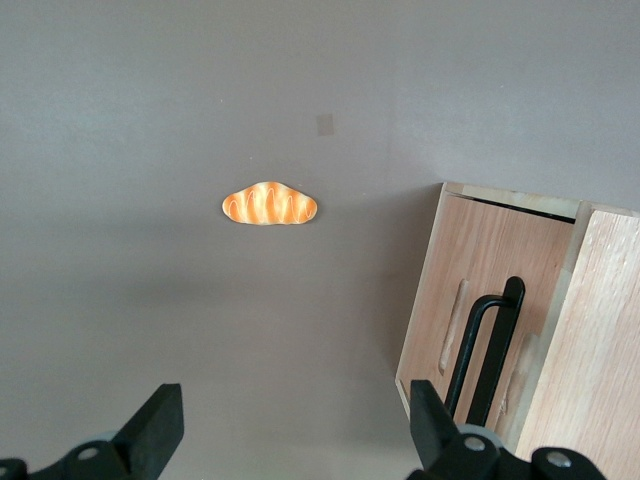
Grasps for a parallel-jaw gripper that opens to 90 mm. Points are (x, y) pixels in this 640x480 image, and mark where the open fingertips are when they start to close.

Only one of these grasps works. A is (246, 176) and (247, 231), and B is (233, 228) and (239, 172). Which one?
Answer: A

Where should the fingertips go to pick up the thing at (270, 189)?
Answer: [[270, 175], [271, 229]]

